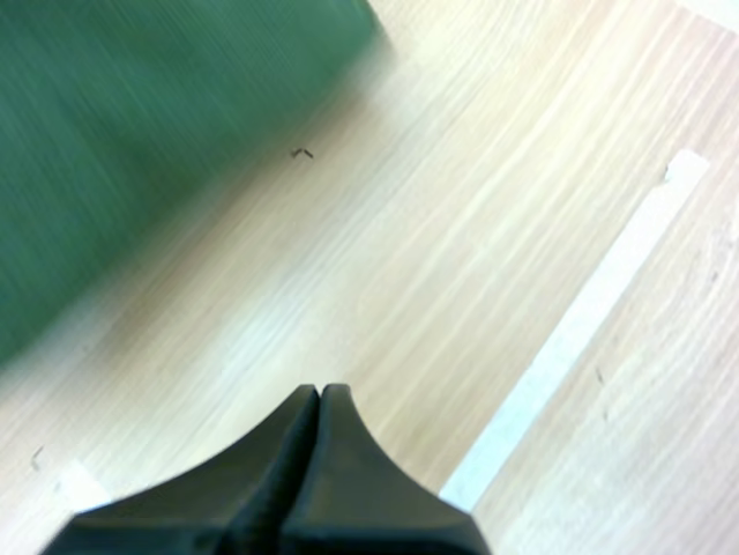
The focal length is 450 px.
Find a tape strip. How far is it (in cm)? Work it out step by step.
Position in the image: (577, 334)
Endpoints: (560, 319), (591, 340)
Size in the image = √((591 - 560)² + (340 - 319)²) = 37 px
True size ≈ 1.3 cm
Distance = focal length · true size / size in the image = 450 · 1.3 / 37 = 15.8 cm
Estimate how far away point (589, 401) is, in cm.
15.9
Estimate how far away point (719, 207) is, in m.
0.168
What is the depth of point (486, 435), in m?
0.159
